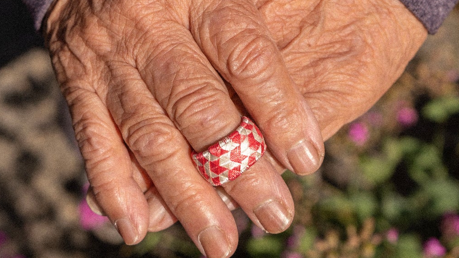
Say the depth of the red and white patterned ring at <231, 154>. (Unit: mm) Digits only.
Answer:
198
Please tell me how long the red and white patterned ring at <231, 154> is. (Unit: mm) Digits only.
Answer:
22
